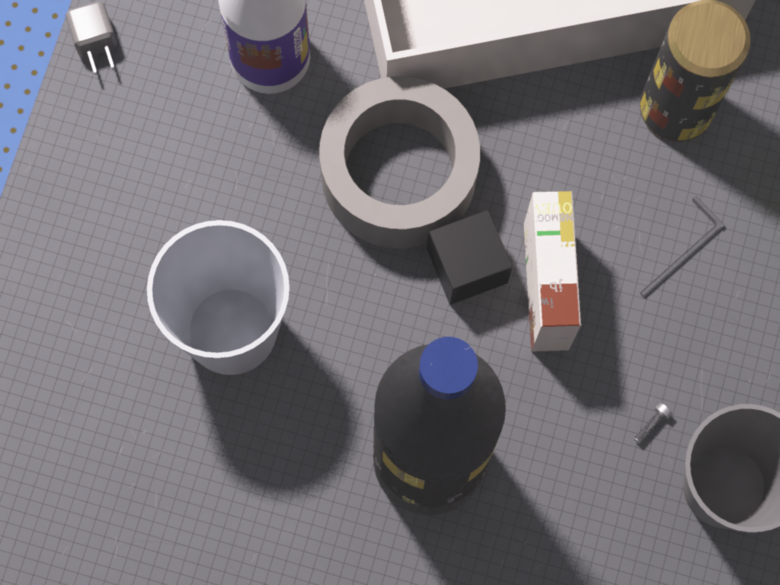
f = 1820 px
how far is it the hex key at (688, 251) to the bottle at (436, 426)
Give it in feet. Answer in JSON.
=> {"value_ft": 1.1}
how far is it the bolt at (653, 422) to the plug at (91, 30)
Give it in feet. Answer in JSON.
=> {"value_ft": 1.6}
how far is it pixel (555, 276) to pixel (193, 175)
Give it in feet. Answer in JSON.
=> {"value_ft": 0.9}
